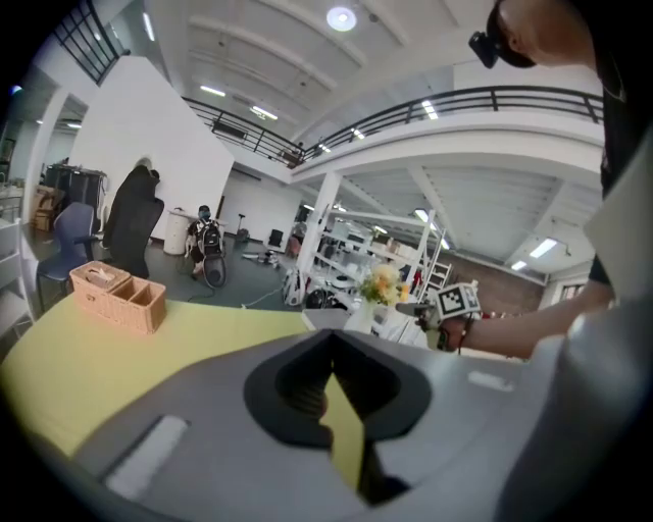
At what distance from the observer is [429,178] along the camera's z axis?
87.08 inches

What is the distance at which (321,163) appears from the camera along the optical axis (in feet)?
9.970

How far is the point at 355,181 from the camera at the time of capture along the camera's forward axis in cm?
348.2

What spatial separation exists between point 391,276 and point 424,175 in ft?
8.120

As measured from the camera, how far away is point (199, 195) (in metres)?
2.214

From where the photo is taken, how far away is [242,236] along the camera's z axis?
4579 millimetres

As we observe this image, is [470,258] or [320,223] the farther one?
[470,258]

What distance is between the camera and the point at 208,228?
167.6cm

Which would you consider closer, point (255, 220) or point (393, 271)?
point (393, 271)

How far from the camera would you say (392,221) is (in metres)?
1.808

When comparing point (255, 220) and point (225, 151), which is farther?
point (255, 220)

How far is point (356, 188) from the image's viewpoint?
3681 millimetres

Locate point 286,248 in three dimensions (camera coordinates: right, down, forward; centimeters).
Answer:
(-167.5, -34.6, 601.7)

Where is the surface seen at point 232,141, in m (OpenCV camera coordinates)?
(-2.675, -3.231, 3.286)

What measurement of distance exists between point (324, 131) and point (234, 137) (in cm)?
394.1

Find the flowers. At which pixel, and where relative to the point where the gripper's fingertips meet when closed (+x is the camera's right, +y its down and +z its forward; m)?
(383, 286), offset (0.173, 0.046, 0.379)

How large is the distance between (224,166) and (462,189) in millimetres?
4290

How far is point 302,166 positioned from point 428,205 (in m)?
3.299
